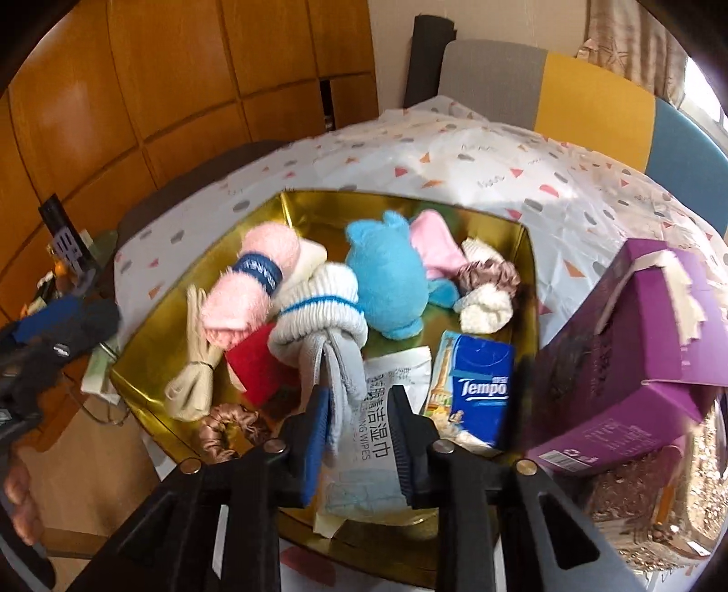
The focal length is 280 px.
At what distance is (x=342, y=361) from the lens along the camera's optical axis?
0.142 m

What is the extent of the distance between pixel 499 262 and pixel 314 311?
5.97 inches

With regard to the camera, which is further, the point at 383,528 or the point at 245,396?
the point at 245,396

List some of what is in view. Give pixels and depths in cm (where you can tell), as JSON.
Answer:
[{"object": "purple box", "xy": [637, 355]}, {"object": "pink rolled towel", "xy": [245, 291], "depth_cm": 18.6}, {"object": "Tempo tissue pack", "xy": [477, 392], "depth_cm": 14.9}, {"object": "blue plush", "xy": [387, 277], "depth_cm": 17.1}, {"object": "blue band", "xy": [259, 273]}, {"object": "gold tin tray", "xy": [523, 254], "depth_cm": 20.5}]

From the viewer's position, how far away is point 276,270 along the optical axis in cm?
21.8

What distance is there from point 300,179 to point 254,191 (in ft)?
0.288

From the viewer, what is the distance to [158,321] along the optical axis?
0.200 metres

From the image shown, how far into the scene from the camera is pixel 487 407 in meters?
0.142

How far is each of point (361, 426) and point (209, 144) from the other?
1.029 meters

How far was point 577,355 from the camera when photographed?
12.6 centimetres

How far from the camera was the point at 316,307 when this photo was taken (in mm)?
148

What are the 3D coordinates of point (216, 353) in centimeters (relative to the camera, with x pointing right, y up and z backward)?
(-10.5, -2.7, -19.0)

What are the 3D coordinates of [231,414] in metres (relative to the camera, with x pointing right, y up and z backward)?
(-0.088, -0.068, -0.175)

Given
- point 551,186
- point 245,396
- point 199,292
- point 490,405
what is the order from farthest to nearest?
point 551,186
point 199,292
point 245,396
point 490,405

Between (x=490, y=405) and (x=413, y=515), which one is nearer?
(x=413, y=515)

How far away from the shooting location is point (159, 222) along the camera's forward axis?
1.460 feet

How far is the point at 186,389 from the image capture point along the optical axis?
164 mm

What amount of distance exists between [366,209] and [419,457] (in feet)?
0.866
